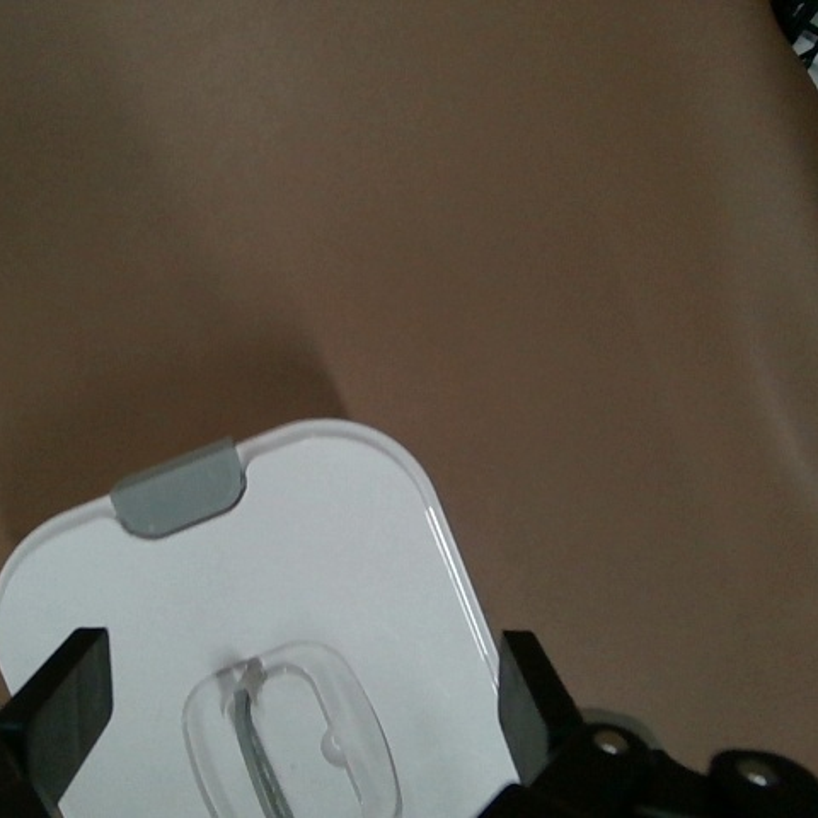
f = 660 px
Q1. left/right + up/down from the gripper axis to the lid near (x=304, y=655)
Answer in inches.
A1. The gripper should go 0.5 inches left and 3.0 inches down.

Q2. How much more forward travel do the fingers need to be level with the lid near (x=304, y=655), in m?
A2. Approx. 0.169 meters.

